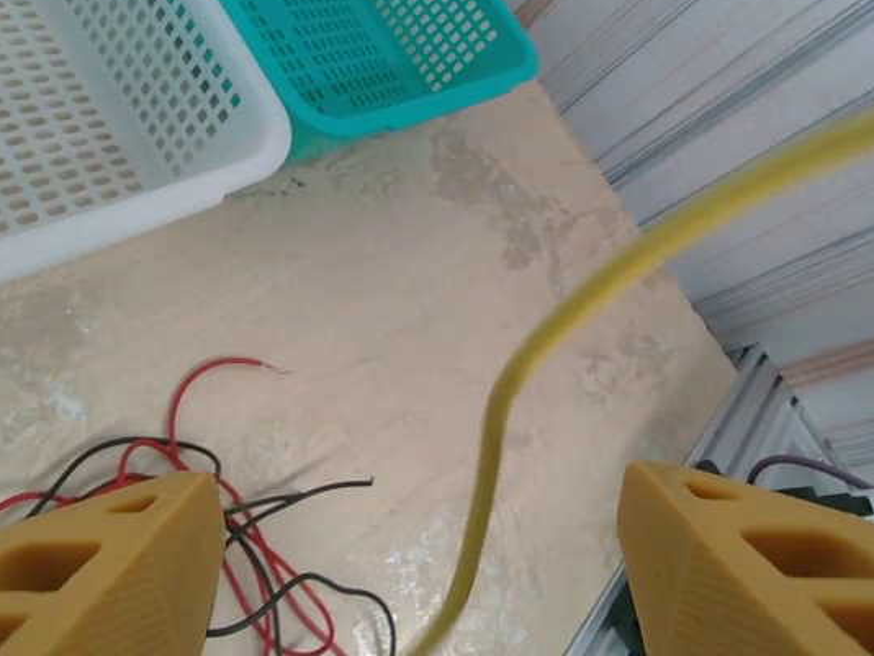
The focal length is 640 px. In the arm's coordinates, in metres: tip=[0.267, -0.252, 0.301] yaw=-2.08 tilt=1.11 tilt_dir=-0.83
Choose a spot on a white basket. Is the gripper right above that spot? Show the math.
White basket: pixel (82, 100)
Where the gripper would land: (87, 603)
Gap right in the image ≈ -0.076 m
Gap up in the image ≈ 0.275 m
Image right, in the arm's axes = (cos(yaw), sin(yaw)) = (cos(-2.08), sin(-2.08)) = (-0.487, -0.873)
Image up, in the arm's axes = (-sin(yaw), cos(yaw)) = (0.873, -0.487)
Move = gap right * image right + gap up * image up = -0.076 * (-0.487, -0.873) + 0.275 * (0.873, -0.487) = (0.277, -0.068) m
Target = tip + move = (0.267, -0.252) + (0.277, -0.068) = (0.544, -0.320) m
Length of the move = sqrt(0.277^2 + (-0.068)^2) = 0.285 m
Lined up (within 0.02 m)? 0.285 >= 0.02, so no
